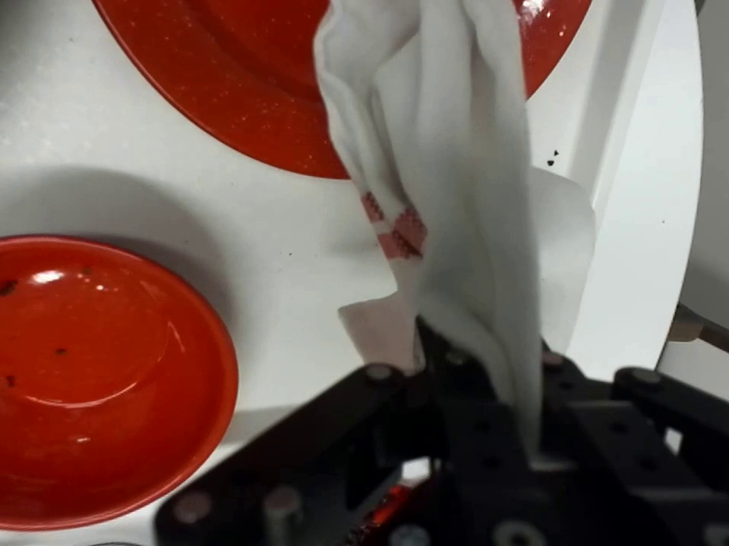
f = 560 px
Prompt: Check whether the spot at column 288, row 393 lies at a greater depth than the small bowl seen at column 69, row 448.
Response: Yes.

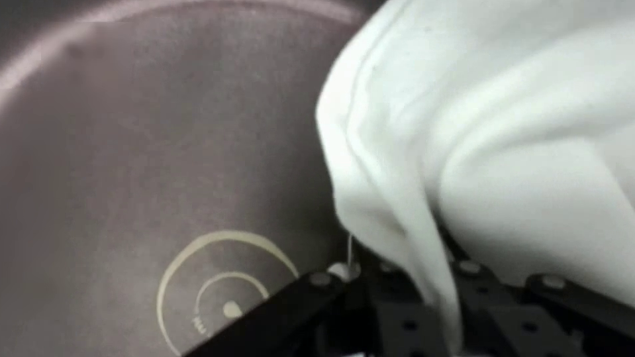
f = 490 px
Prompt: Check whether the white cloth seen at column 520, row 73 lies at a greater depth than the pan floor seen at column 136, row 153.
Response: No.

